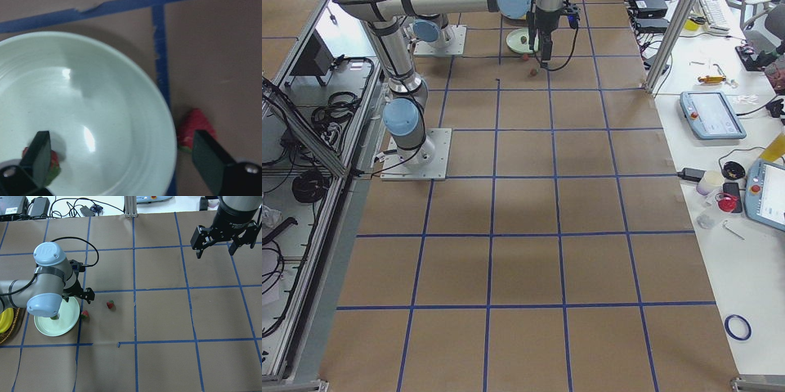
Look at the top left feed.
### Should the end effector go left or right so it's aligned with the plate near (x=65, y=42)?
left

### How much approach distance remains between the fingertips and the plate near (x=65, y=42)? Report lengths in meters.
roughly 0.029 m

